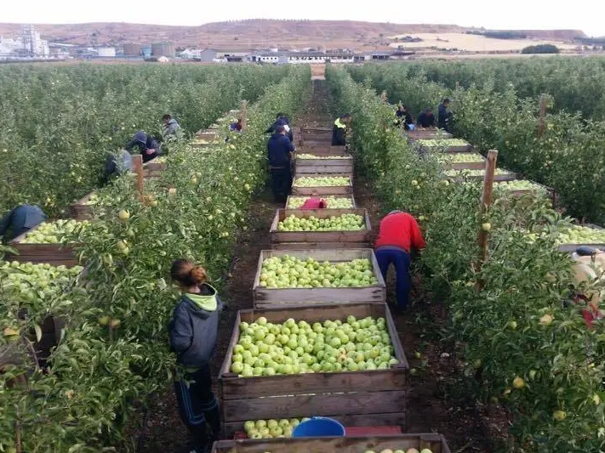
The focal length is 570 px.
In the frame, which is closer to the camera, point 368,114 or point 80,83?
point 368,114

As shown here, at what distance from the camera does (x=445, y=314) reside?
26.5 ft

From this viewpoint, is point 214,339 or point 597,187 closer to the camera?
point 214,339

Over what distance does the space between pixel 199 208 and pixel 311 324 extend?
7.84ft

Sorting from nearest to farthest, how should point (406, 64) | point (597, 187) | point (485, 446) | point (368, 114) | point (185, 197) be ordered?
1. point (485, 446)
2. point (185, 197)
3. point (597, 187)
4. point (368, 114)
5. point (406, 64)

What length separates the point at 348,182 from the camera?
42.6 feet

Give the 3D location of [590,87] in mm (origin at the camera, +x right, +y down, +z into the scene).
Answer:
(10892, -5268, 21468)

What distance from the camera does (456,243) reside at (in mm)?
6318

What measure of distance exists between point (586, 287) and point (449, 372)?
3490mm

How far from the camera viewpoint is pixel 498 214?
575 cm

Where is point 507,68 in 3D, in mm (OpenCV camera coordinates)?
(13370, -10315, 37137)

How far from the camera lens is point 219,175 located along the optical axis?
346 inches

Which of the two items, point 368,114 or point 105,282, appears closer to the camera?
point 105,282

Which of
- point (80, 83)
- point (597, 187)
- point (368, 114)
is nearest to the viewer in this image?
point (597, 187)

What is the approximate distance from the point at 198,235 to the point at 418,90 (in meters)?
23.8

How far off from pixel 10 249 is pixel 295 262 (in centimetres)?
495

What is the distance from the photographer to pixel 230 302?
9.24m

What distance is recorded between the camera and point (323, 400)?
5.07 meters

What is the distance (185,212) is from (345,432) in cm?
332

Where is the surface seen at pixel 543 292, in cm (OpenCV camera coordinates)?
(181, 50, 428)

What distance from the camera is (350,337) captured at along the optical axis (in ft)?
19.7

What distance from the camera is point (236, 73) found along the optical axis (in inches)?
1780

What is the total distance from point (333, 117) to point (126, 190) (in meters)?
29.4
